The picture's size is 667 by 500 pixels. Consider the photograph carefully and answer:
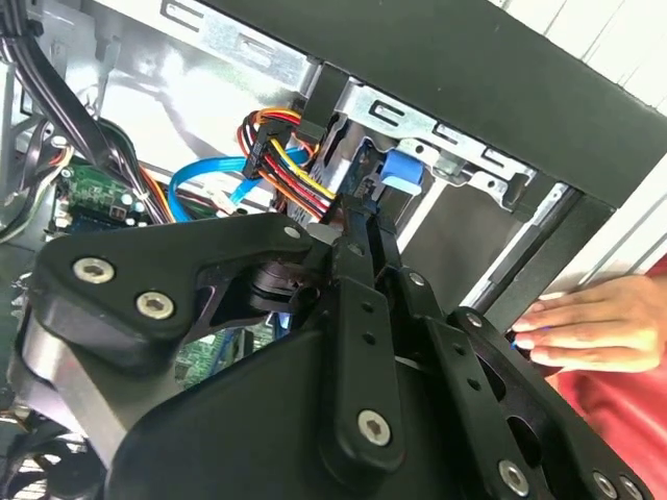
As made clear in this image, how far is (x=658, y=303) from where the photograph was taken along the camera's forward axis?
0.396 m

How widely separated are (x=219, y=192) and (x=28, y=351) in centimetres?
20.9

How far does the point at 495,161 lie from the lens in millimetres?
153

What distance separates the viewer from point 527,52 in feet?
0.422

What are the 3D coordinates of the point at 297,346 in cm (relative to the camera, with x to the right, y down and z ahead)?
(-0.7, 1.9, 8.2)

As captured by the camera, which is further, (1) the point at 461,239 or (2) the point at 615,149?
(1) the point at 461,239

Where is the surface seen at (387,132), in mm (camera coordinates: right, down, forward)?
(19, -40, 144)

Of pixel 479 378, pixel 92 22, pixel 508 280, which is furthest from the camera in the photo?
pixel 92 22

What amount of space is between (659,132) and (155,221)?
0.851 ft

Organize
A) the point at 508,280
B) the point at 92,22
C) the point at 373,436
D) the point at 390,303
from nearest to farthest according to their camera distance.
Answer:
the point at 373,436 → the point at 390,303 → the point at 508,280 → the point at 92,22

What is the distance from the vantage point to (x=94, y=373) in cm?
6.5

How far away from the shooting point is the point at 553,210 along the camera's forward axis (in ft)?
0.550

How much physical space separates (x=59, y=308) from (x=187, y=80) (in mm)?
259

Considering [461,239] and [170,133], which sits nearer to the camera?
[461,239]

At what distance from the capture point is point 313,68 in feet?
0.424

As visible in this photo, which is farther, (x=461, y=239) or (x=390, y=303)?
(x=461, y=239)

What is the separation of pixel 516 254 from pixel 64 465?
37.7 cm

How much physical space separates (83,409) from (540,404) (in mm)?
93

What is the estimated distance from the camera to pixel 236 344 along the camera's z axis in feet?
1.176

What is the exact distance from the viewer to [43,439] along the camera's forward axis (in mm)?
342

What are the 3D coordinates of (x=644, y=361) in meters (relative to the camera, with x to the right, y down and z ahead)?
(0.279, 0.101, 0.363)

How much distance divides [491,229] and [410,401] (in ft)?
0.484

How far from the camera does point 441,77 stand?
0.428 ft
